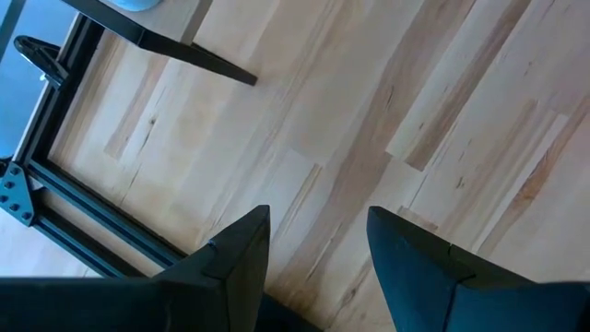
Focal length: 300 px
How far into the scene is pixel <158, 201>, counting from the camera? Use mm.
360 millimeters
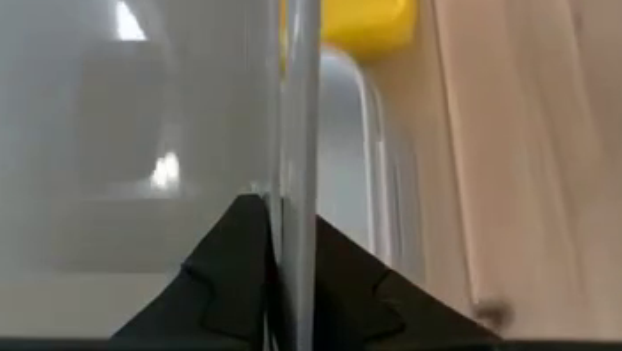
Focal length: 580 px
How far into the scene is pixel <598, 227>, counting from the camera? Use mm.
436 millimeters
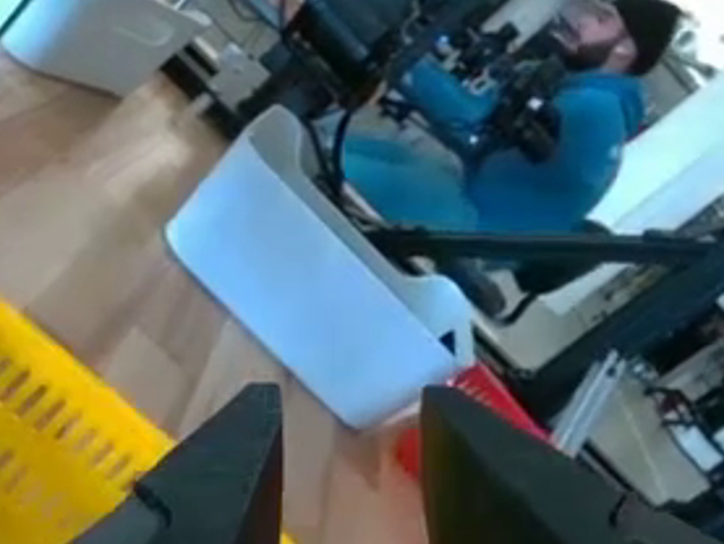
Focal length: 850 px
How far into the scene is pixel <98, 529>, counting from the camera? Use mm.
66 millimeters
